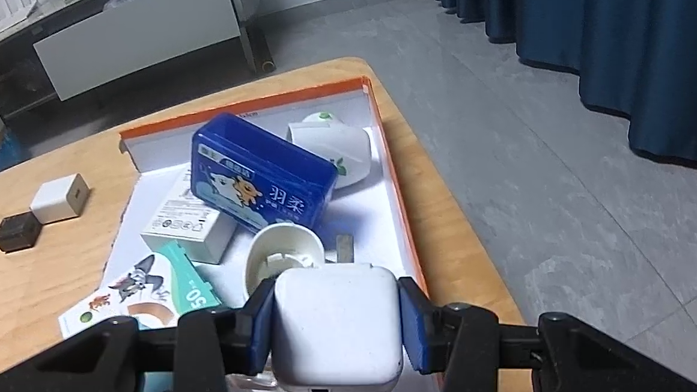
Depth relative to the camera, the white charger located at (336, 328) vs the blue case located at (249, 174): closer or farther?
Closer.
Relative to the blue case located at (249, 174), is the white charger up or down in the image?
Down.
